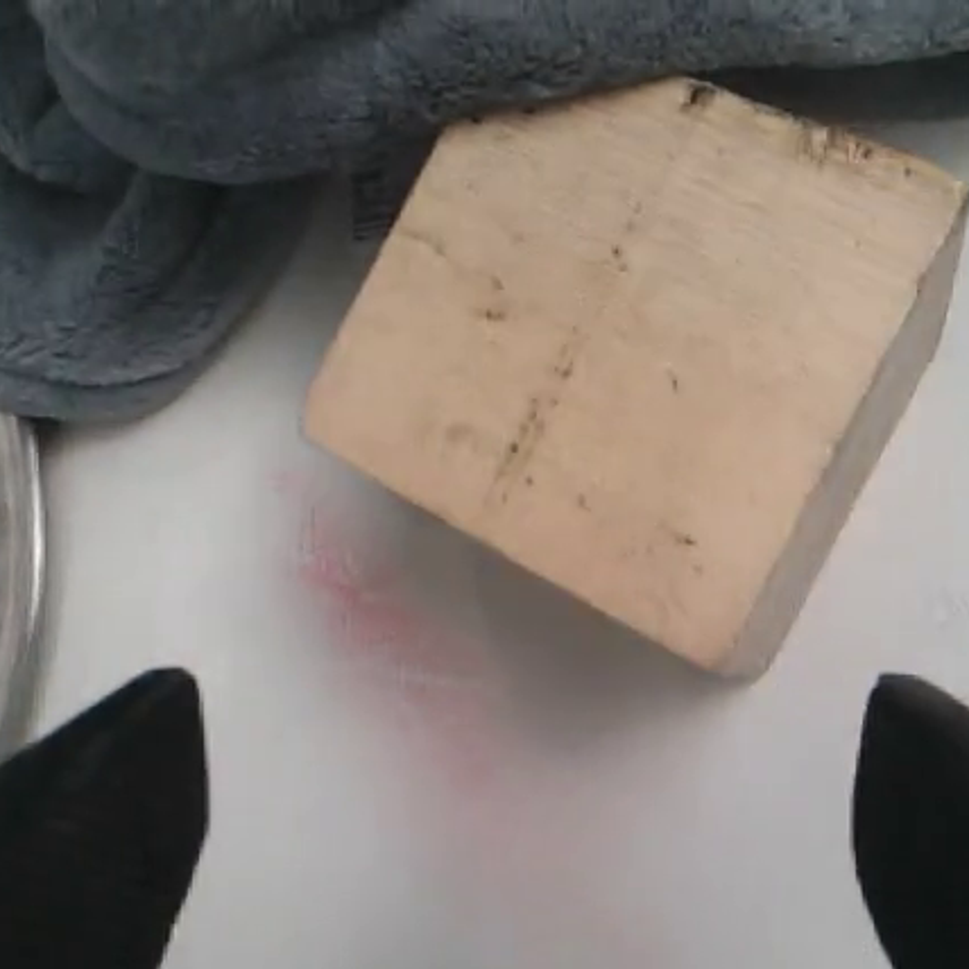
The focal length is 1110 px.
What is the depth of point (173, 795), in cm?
11.0
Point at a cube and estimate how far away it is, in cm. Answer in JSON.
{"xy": [630, 363], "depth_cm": 16.6}
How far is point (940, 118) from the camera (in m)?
0.24
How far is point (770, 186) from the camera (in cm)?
16.3
